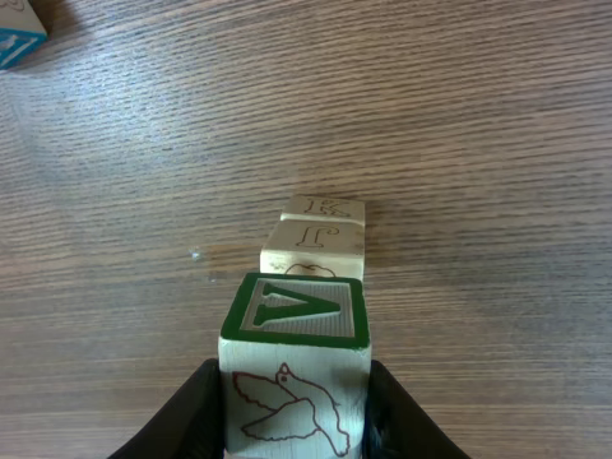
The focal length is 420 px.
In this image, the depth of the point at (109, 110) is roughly 6.9 in.
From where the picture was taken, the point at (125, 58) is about 6.6 in away.
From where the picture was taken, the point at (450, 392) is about 7.9 in away.
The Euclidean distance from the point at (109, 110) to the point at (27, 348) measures 5.9 in.
